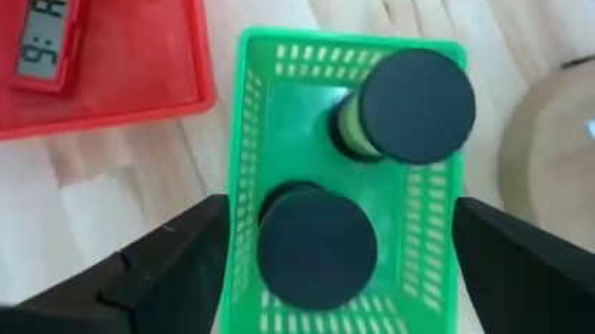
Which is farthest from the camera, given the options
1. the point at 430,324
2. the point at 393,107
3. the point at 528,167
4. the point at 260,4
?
the point at 260,4

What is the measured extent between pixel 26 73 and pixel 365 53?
7.37 inches

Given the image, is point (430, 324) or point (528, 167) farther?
point (528, 167)

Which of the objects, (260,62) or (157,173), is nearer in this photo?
(260,62)

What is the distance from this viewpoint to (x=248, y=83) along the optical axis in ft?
0.77

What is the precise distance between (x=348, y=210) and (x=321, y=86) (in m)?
0.12

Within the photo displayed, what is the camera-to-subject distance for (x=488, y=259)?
9.0 centimetres

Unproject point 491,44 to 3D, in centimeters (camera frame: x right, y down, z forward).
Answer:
(12.2, -7.7, 28.7)

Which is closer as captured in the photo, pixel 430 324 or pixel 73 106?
pixel 430 324

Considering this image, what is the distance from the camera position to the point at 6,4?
0.27 meters

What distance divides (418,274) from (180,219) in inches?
7.72

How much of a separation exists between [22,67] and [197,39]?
102 mm

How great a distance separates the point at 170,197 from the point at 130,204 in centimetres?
2.3

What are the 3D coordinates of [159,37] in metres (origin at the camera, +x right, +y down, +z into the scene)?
(-0.082, -0.077, 0.272)

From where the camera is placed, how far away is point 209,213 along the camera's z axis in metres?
0.10

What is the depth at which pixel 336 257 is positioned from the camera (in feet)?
0.58

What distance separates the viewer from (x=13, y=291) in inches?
10.59

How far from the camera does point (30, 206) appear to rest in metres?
0.27

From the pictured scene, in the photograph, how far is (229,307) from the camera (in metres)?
0.21

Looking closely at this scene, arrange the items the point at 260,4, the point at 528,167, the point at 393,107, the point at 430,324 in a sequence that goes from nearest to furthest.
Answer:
the point at 393,107 → the point at 430,324 → the point at 528,167 → the point at 260,4

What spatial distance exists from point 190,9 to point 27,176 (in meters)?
0.14

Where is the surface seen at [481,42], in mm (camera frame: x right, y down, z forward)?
(116, -79, 286)

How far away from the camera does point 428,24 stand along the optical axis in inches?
11.18
